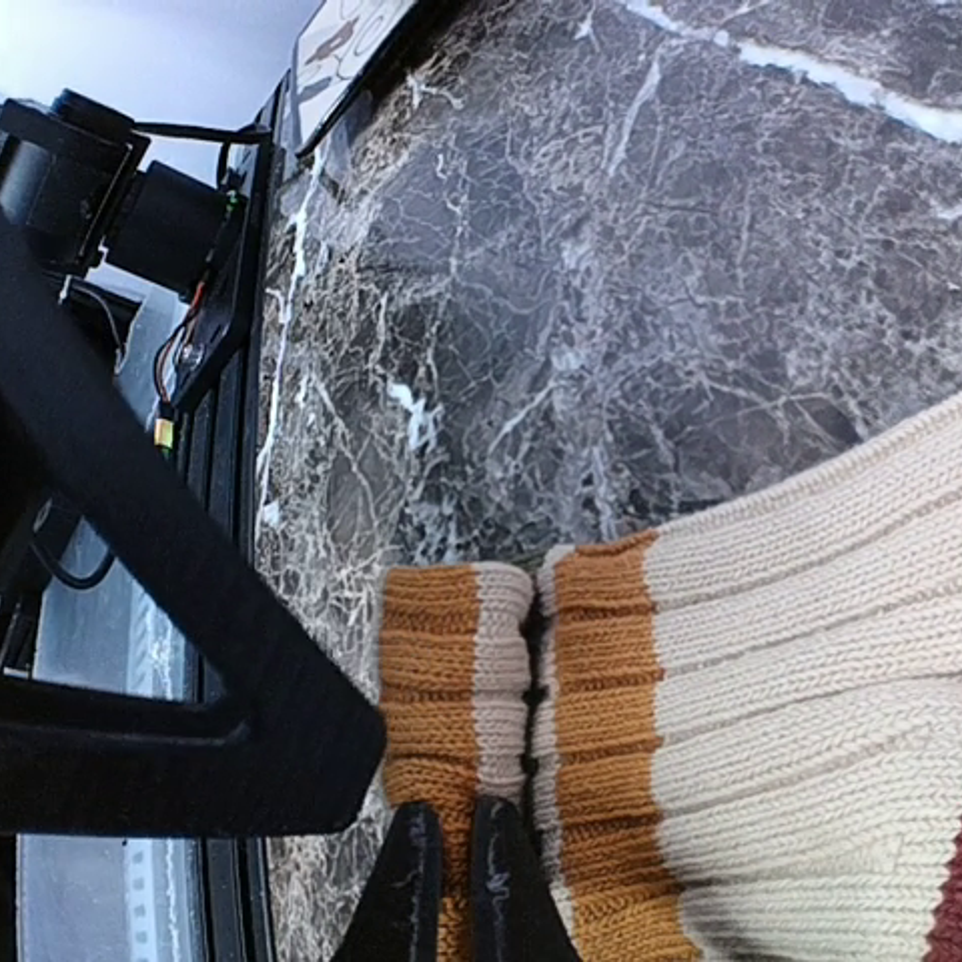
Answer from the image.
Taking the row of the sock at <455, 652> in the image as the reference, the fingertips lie below it.
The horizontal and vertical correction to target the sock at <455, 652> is 0cm left and 2cm up.
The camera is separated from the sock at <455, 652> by 10cm.
